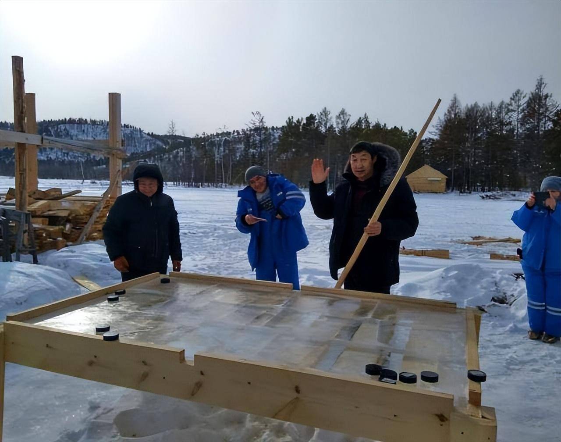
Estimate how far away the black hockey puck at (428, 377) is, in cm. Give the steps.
Opposite edges: (420, 375), (438, 378)
Real size ~ 6.0 cm
Apparent size = sqrt((438 - 420)**2 + (378 - 375)**2) = 18 px
Focal length ~ 410 px
Depth = focal length * real size / apparent size = 410 * 6.0 / 18 = 136.7 cm
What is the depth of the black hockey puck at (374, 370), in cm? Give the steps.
Opposite edges: (364, 369), (382, 369)
Real size ~ 5.7 cm
Apparent size = 382 - 364 = 18 px
Depth = focal length * real size / apparent size = 410 * 5.7 / 18 = 129.8 cm
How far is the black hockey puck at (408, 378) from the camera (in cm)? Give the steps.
Opposite edges: (398, 377), (417, 378)
Real size ~ 5.8 cm
Apparent size = sqrt((417 - 398)**2 + (378 - 377)**2) = 19 px
Depth = focal length * real size / apparent size = 410 * 5.8 / 19 = 125.2 cm
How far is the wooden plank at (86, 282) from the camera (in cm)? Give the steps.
Opposite edges: (73, 276), (97, 290)
Real size ~ 36.2 cm
Apparent size = sqrt((97 - 73)**2 + (290 - 276)**2) = 28 px
Depth = focal length * real size / apparent size = 410 * 36.2 / 28 = 530.1 cm
